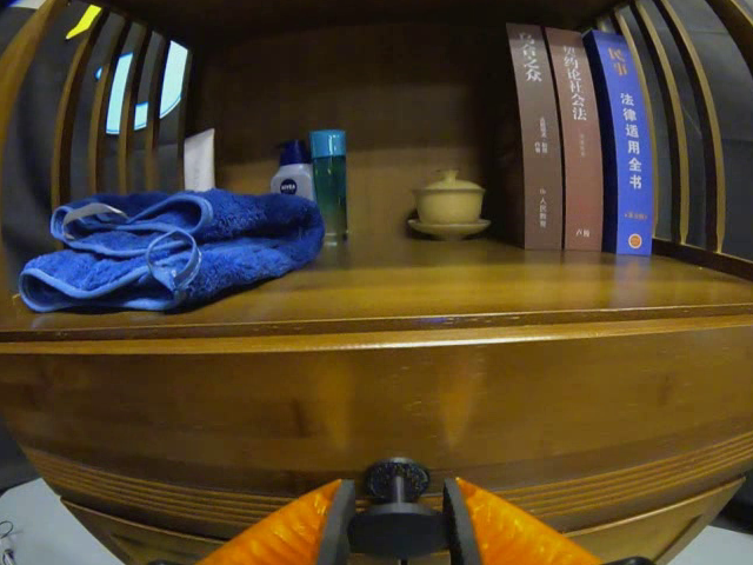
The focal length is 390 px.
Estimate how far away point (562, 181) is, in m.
0.294
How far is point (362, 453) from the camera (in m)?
0.134
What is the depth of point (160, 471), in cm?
13.6
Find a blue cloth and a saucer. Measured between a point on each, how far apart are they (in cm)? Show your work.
Blue cloth: pixel (165, 251), depth ≈ 17.0 cm
Saucer: pixel (447, 231), depth ≈ 36.7 cm
Difference across the image ≈ 18.2 cm
Depth difference = 36.7 − 17.0 = 19.7 cm
Total distance = √(difference across the image² + depth difference²) = √(18.2² + 19.7²) = 26.8 cm
